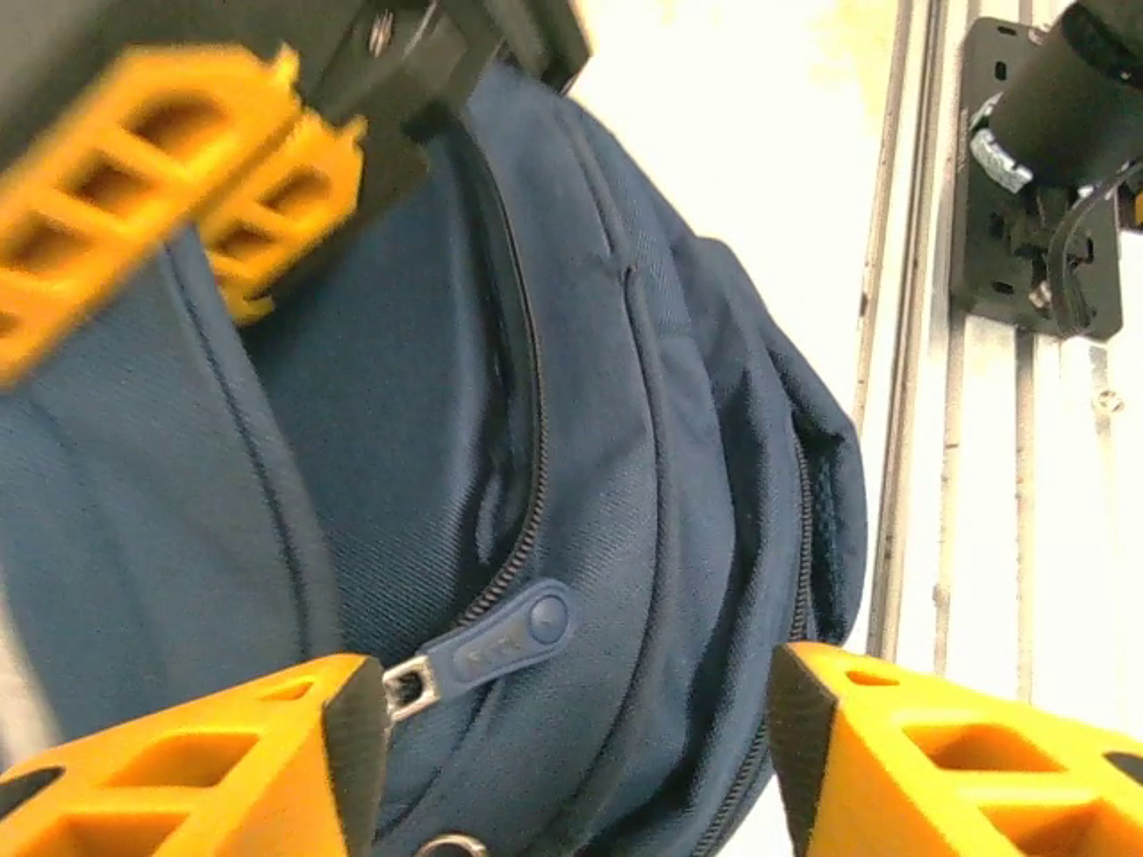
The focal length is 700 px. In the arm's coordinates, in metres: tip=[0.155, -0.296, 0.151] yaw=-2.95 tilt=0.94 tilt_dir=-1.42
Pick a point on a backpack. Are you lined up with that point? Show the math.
Backpack: pixel (613, 438)
Spot straight below the gripper: (564, 721)
Gap right in the image ≈ 0.010 m
Gap up in the image ≈ 0.055 m
Image right, in the arm's axes = (cos(yaw), sin(yaw)) = (cos(-2.95), sin(-2.95)) = (-0.982, -0.190)
Image up, in the arm's axes = (-sin(yaw), cos(yaw)) = (0.190, -0.982)
Move = gap right × image right + gap up × image up = 0.010 × (-0.982, -0.190) + 0.055 × (0.190, -0.982) = (0.001, -0.056) m
Target = tip + move = (0.155, -0.296) + (0.001, -0.056) = (0.156, -0.352) m
Distance to move = √(0.001² + (-0.056)²) = 0.056 m
Lined up (within 0.02 m)? 0.056 ≥ 0.02, so no
